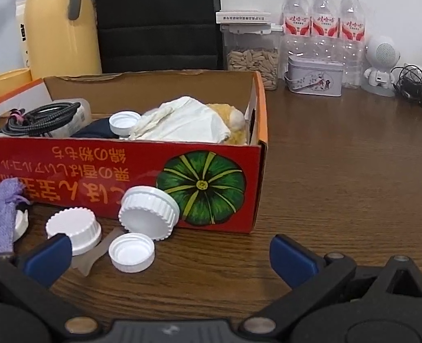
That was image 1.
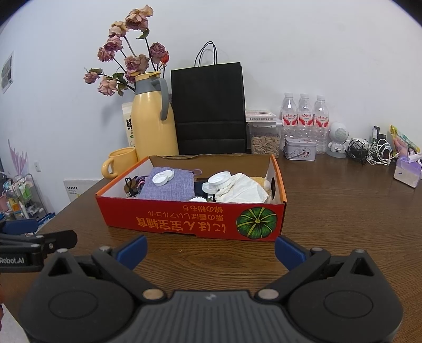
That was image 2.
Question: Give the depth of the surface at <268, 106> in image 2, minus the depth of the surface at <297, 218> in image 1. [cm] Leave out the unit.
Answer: 44.5

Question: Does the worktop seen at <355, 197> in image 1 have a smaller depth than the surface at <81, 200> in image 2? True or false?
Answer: true

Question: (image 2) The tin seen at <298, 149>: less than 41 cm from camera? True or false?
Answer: false

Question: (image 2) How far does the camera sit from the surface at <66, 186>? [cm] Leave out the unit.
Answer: 112.2

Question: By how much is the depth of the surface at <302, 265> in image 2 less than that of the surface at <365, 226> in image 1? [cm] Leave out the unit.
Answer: 14.9

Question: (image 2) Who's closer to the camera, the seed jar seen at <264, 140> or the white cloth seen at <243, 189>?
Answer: white cloth

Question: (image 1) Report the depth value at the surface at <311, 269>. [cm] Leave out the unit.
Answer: 9.8

